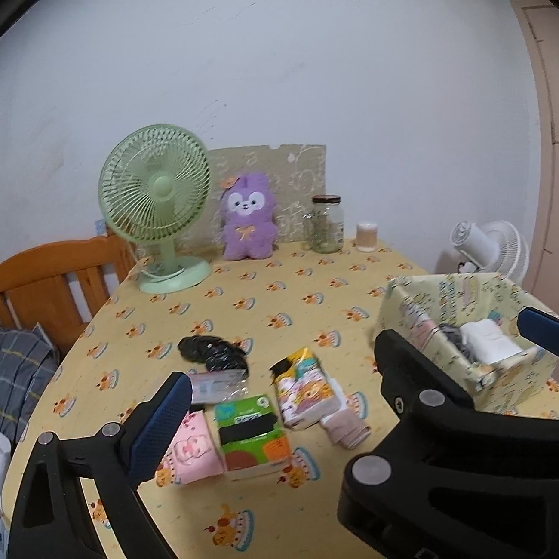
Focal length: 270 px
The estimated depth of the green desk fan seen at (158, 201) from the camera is 14.7 inches.
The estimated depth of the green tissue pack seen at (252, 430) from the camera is 7.9 inches.
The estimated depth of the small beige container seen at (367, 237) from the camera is 25.4 inches.
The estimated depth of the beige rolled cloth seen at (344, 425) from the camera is 8.3 inches.
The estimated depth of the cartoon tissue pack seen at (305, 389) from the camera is 9.0 inches.
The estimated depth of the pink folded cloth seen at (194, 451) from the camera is 7.6 inches.
